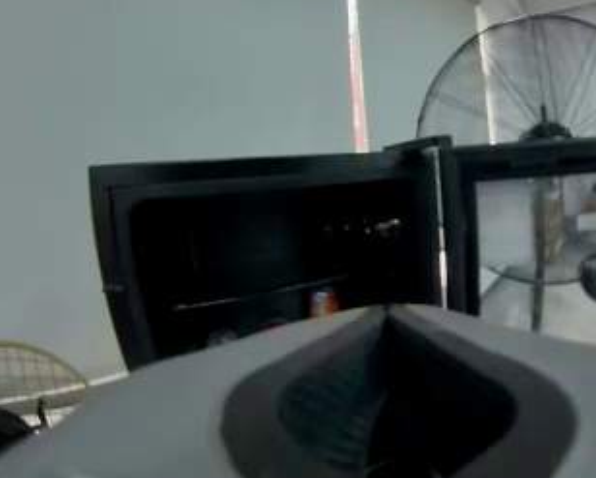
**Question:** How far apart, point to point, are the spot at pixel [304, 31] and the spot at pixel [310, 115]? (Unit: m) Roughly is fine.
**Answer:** 0.33

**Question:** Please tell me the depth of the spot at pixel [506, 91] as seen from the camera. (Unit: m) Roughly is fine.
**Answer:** 0.55

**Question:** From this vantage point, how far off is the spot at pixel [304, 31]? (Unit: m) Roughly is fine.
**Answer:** 0.92

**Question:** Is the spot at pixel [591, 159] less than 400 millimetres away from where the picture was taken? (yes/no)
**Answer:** yes

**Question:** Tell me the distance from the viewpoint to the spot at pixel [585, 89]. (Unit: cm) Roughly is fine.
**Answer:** 45

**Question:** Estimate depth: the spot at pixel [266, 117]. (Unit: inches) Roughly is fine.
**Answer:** 36

